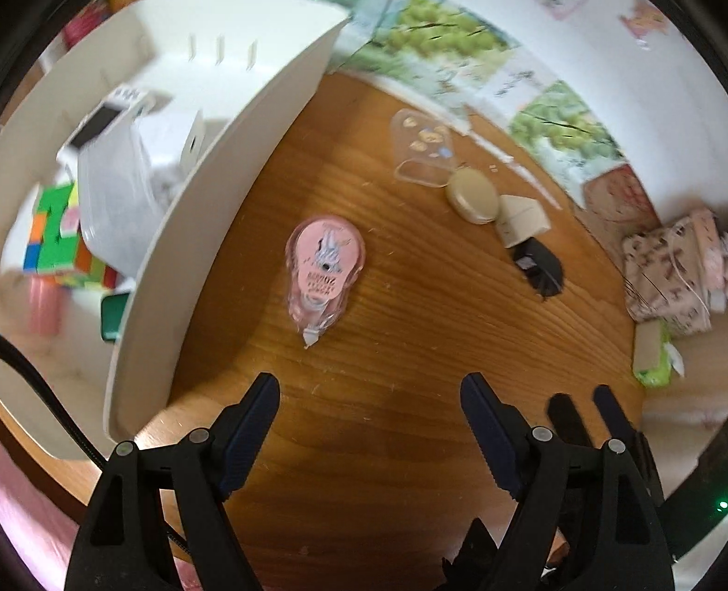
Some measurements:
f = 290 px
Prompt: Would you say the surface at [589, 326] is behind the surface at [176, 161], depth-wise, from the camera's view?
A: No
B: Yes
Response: B

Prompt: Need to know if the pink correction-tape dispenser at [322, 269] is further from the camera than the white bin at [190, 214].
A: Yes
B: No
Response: A

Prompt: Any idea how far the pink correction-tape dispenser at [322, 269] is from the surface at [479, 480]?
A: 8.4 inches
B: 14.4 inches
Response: A

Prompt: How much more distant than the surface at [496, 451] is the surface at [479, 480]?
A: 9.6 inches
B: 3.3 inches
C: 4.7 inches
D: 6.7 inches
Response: C

